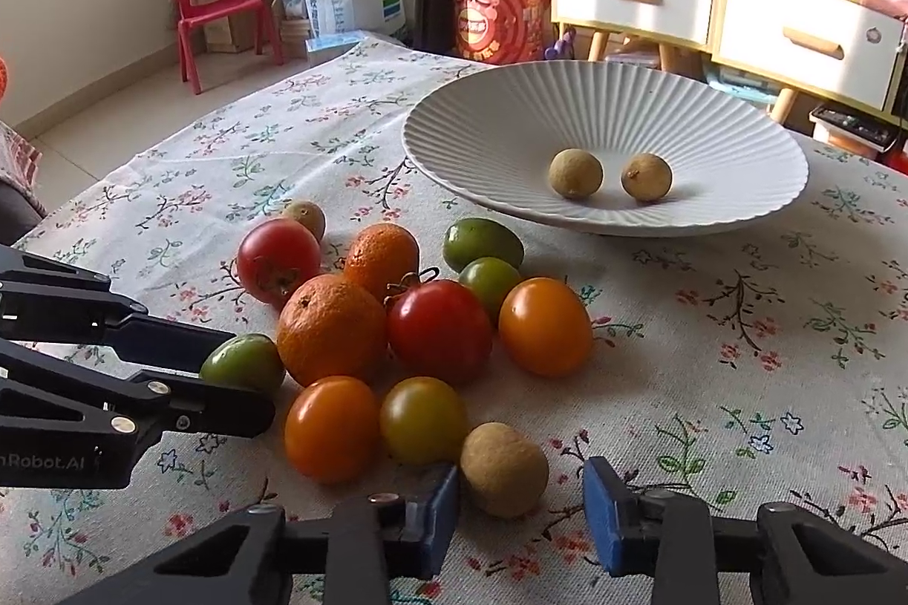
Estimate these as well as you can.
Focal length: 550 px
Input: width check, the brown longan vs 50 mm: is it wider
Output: Nope
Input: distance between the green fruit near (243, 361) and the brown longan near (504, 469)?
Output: 99 mm
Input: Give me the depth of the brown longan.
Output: 147 mm
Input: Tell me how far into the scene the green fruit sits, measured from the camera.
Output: 174 mm
